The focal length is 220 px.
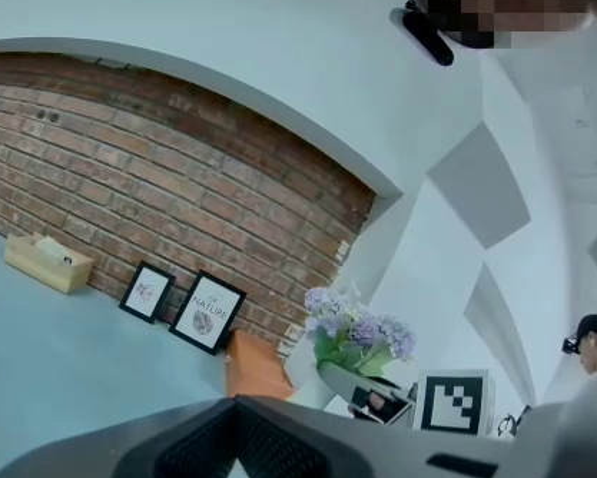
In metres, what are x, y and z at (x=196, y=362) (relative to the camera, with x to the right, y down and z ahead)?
(-0.239, 0.302, 0.427)

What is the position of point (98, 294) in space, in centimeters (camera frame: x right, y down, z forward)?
(-55.5, 13.1, 42.1)

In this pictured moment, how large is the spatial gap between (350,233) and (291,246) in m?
0.209

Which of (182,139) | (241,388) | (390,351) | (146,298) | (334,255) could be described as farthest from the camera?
(334,255)

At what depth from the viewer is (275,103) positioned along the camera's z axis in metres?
0.534

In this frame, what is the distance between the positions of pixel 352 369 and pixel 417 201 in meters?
0.503

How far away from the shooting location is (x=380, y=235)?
0.659m

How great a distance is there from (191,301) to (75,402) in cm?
39.5

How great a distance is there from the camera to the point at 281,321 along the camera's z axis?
0.658 m

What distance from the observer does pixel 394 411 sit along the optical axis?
17.6 centimetres

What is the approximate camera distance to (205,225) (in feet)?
1.889

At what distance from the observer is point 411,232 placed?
584mm

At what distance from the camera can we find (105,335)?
0.986 feet

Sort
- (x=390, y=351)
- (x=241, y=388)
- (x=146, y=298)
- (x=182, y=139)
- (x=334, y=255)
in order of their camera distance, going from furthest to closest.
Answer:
(x=334, y=255), (x=182, y=139), (x=146, y=298), (x=241, y=388), (x=390, y=351)

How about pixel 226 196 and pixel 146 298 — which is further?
pixel 226 196

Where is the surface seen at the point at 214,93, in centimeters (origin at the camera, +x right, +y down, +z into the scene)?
(-22.2, -45.3, 58.8)

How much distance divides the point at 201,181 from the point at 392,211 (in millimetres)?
556

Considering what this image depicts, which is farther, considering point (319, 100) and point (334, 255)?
point (334, 255)

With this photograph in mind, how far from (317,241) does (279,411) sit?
63.2 cm

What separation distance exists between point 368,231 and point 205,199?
1.664ft

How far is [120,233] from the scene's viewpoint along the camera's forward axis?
48.2cm

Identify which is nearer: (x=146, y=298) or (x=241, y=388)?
(x=241, y=388)

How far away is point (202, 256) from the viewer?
57.0cm
